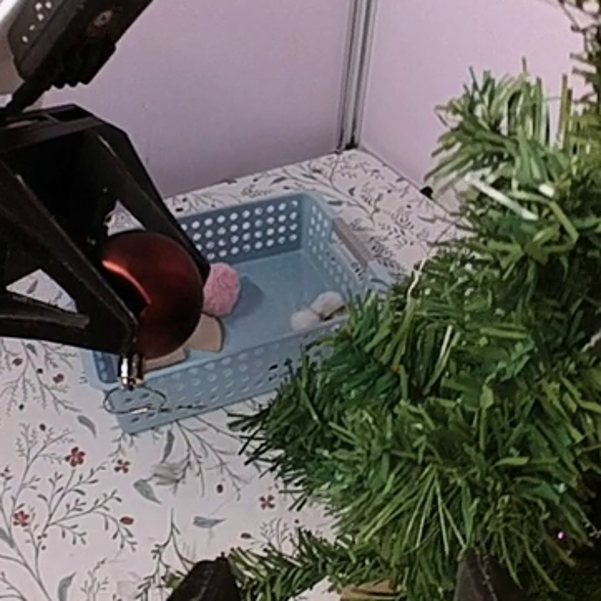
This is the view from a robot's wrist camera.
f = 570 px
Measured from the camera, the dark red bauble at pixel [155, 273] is 18.4 centimeters away.
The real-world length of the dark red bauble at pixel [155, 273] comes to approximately 4.3 centimeters.
